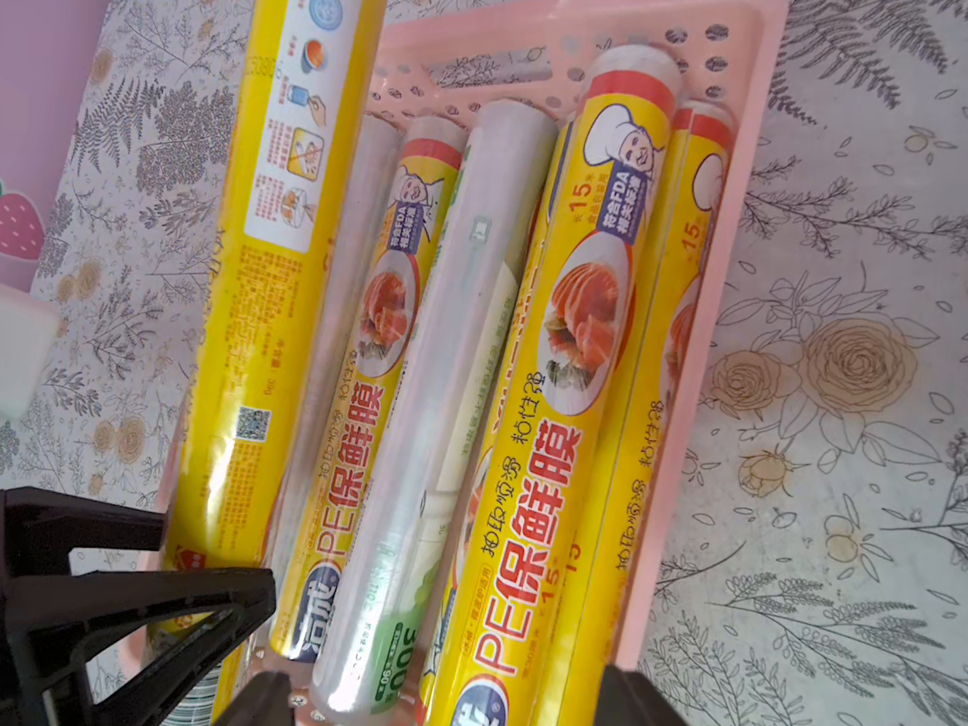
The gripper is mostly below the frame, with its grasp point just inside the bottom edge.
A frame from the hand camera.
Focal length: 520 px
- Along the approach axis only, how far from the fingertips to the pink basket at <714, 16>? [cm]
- 18 centimeters more.
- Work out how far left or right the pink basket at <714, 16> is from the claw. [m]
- It comes to 0.10 meters to the right.
